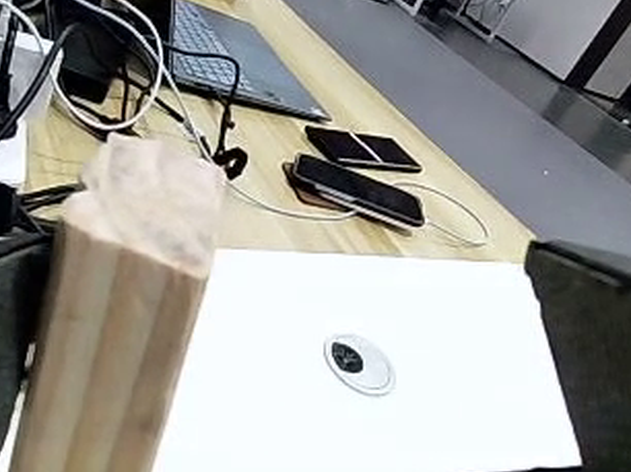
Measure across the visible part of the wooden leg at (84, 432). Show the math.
True size ≈ 1.9 cm
Endpoints: (24, 420), (155, 447)
Size in the image = √((155 − 24)² + (447 − 420)²) = 134 px
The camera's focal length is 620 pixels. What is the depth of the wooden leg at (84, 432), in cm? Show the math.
Depth = focal length × true size ÷ size in the image = 620 × 1.9 ÷ 134 = 8.8 cm
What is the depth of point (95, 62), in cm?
65.0
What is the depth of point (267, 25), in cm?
115.4
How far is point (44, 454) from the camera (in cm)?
9.3
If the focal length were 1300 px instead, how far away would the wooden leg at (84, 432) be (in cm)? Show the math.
Depth = focal length × true size ÷ size in the image = 1300 × 1.9 ÷ 134 = 18.4 cm
